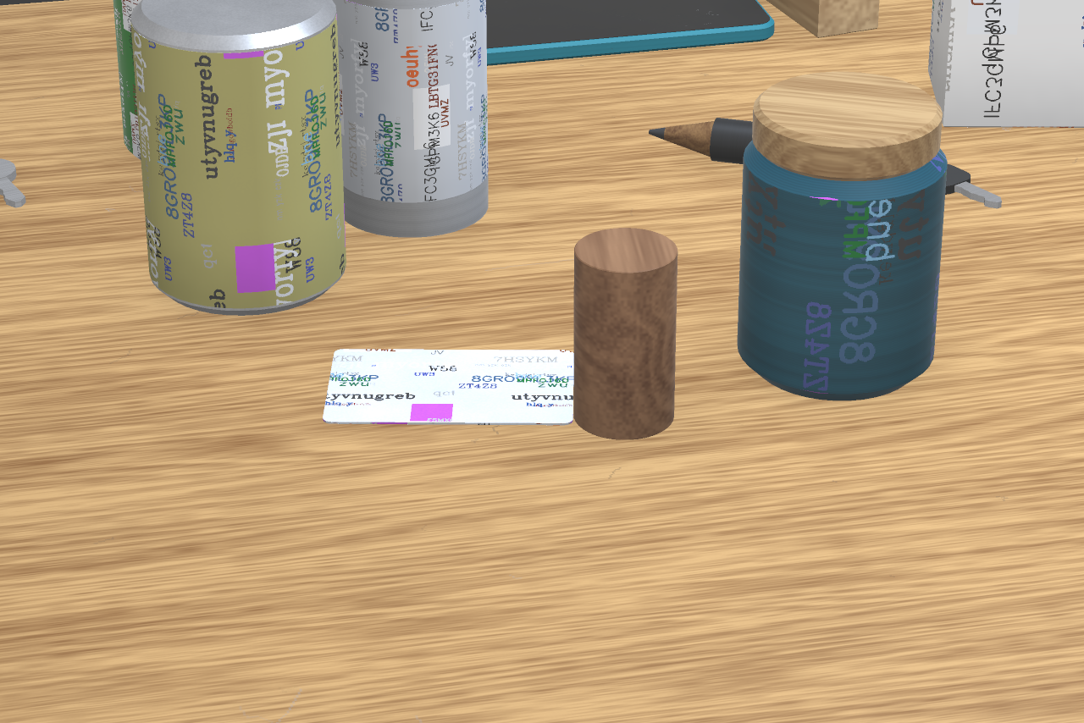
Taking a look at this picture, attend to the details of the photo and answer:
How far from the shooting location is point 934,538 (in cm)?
91.1

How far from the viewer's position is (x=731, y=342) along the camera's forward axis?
3.385 ft

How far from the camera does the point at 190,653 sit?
0.854 m

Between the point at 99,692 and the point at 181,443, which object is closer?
the point at 99,692

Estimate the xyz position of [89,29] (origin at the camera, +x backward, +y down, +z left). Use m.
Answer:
(-1.309, -0.152, 0.207)

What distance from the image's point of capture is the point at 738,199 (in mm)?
1142

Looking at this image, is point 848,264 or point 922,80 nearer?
point 848,264

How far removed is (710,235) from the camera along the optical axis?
1112 millimetres

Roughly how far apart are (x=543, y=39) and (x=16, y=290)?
0.307m

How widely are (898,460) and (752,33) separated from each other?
38.0 centimetres

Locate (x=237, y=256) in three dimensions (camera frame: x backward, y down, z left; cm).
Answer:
(-103.6, -3.8, 11.0)

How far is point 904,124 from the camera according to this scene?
95.6 centimetres

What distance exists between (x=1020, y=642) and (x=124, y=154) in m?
0.484

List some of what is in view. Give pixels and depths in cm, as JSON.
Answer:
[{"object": "card", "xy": [450, 387], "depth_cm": 100.0}, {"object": "cylinder", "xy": [624, 333], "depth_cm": 94.9}]

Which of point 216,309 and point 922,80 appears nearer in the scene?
point 216,309

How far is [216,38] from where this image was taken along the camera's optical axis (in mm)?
1000

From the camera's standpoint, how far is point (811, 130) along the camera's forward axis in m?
0.952

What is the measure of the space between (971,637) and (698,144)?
0.359 m
